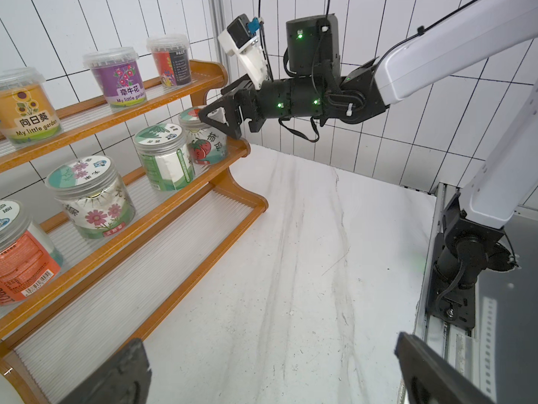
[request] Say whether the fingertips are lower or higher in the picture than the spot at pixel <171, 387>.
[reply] higher
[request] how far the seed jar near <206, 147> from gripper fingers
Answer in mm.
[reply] 414 millimetres
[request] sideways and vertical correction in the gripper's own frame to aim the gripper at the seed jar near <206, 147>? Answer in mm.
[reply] left: 111 millimetres, down: 36 millimetres
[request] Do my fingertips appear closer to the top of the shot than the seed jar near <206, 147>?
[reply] no
